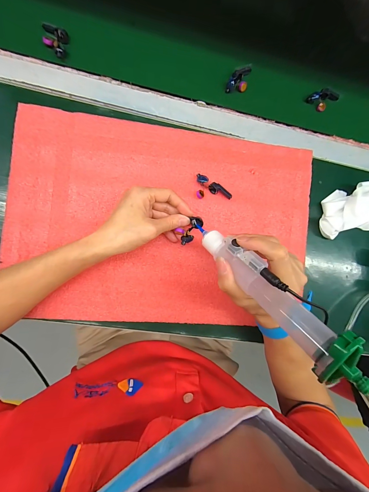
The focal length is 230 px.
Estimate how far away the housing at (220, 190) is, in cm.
31.9
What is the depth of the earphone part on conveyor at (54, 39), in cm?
30.2
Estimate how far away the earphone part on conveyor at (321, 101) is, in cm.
36.5
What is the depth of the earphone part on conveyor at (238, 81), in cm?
34.2
